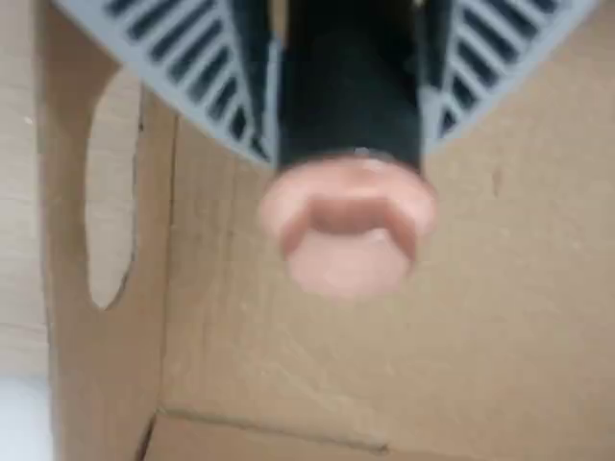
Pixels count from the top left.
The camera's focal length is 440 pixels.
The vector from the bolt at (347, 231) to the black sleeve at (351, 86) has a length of 0.035 m.
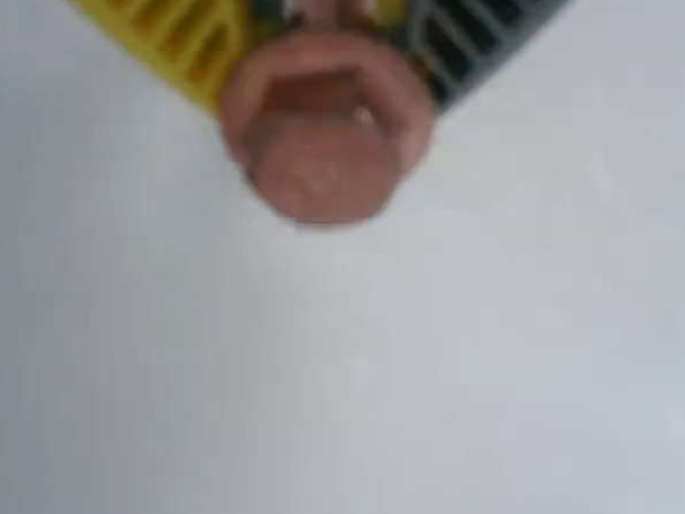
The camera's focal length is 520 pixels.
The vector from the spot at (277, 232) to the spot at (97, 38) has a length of 0.070 m.
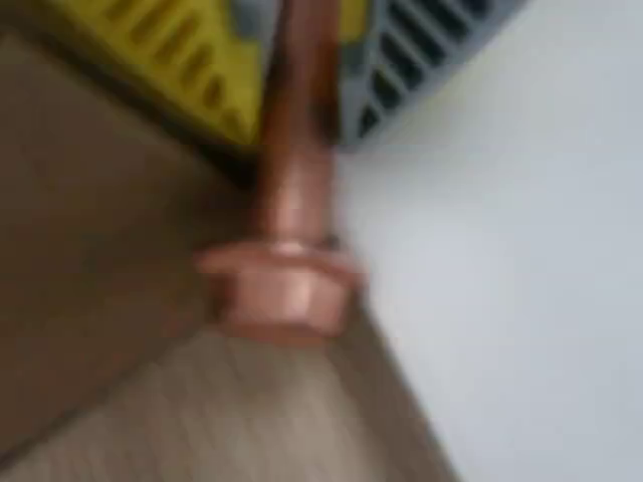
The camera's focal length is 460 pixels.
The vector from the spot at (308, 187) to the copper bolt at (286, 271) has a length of 0.018 m.
